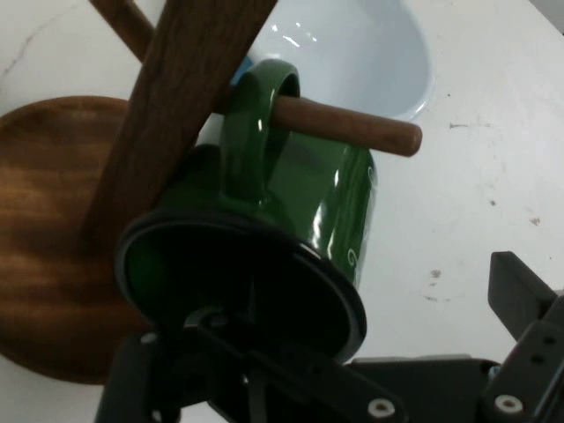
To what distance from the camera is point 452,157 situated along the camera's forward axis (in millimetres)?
444

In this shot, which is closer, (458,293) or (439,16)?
(458,293)

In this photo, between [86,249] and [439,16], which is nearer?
[86,249]

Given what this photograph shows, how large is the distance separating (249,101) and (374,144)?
0.039 metres

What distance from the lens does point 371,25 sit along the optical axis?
14.94 inches

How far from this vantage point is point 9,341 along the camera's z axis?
23.4 cm

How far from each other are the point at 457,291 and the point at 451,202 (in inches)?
2.92

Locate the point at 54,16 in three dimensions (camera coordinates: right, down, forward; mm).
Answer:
(-133, -113, 313)

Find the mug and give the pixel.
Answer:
(291, 221)

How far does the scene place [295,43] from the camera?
15.03 inches

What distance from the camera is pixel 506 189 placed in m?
0.462

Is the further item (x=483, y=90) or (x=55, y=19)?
(x=483, y=90)

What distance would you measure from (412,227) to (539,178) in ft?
0.594

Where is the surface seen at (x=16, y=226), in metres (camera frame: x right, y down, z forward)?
(-0.125, 0.008, 0.253)

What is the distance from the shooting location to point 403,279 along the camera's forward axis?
365mm

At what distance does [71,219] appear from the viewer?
26.7cm

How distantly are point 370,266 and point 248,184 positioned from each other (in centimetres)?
21.6

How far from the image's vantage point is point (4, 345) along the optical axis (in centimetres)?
23.3
